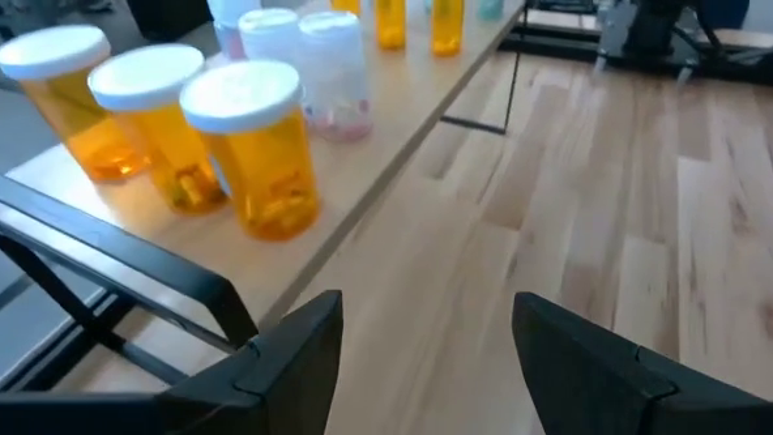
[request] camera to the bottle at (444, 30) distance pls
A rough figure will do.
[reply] 0.31 m
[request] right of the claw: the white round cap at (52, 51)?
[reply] no
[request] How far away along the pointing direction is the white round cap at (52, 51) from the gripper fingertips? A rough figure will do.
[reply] 0.11 m
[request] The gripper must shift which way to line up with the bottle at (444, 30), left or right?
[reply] right
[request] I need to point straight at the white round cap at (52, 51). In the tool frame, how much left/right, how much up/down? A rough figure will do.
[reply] left: 0.17 m, then up: 0.07 m
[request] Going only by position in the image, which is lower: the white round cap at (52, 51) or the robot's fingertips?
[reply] the robot's fingertips
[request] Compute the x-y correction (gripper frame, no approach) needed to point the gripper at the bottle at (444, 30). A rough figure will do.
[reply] right: 0.02 m, then up: 0.09 m
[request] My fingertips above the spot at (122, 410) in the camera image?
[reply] yes
